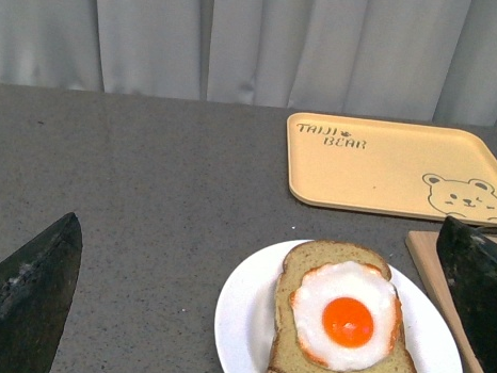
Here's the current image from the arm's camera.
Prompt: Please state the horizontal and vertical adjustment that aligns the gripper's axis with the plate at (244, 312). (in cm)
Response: right by 1.4 cm, then down by 24.0 cm

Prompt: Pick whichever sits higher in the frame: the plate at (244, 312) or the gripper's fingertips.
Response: the gripper's fingertips

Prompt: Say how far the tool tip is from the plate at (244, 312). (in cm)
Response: roughly 29.5 cm

